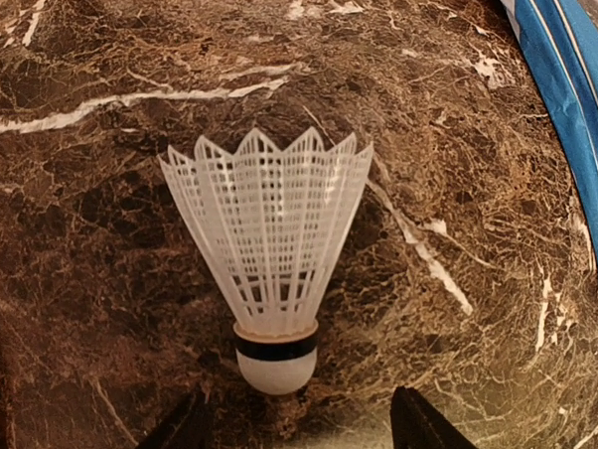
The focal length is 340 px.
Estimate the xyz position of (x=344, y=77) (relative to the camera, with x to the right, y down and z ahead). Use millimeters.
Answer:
(21, -68, 148)

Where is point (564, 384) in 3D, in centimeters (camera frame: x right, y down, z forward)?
(15.4, 9.2, 13.9)

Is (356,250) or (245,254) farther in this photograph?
(356,250)

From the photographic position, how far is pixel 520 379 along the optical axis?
5.30 inches

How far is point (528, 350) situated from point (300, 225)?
0.472 feet

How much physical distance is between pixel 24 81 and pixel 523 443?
318mm

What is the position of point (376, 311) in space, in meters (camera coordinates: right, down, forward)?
(0.031, 0.034, 0.129)

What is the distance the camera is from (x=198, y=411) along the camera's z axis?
0.085 m

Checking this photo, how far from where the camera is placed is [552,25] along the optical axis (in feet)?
0.473

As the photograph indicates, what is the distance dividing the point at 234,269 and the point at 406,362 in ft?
0.278

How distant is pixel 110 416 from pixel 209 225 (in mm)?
90

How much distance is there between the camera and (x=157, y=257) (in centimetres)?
11.8

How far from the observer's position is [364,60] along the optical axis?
0.499 feet

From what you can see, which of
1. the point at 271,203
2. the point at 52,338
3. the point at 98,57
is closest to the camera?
the point at 271,203

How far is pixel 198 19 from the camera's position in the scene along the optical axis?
142 millimetres

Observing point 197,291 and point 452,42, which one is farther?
point 452,42

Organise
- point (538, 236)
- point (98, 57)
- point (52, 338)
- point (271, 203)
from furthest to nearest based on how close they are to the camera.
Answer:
point (538, 236) → point (98, 57) → point (52, 338) → point (271, 203)

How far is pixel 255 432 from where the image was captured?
0.365ft

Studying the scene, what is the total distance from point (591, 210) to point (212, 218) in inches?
8.64

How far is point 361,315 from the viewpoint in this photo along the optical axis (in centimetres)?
12.7

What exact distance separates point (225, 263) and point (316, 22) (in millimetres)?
133

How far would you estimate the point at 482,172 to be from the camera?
0.498 feet
